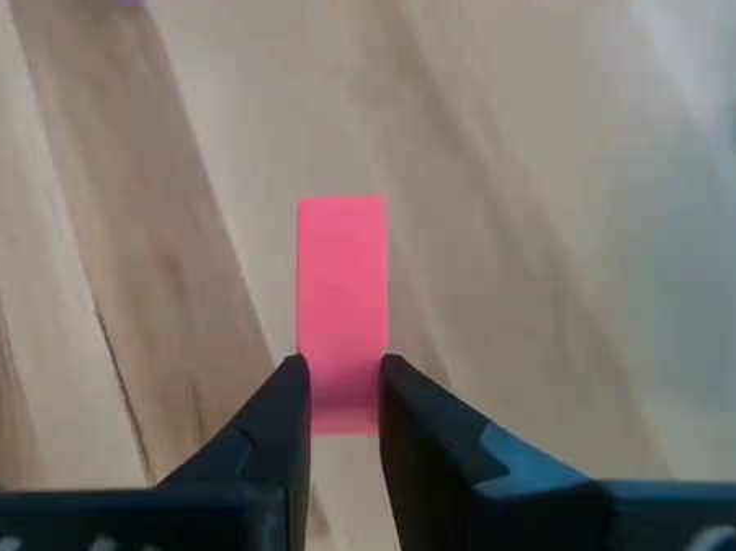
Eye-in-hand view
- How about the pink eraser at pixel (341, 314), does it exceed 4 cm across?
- No.
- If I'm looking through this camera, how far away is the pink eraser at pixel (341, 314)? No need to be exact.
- 10 cm.
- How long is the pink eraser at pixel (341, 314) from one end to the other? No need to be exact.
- 5 cm.
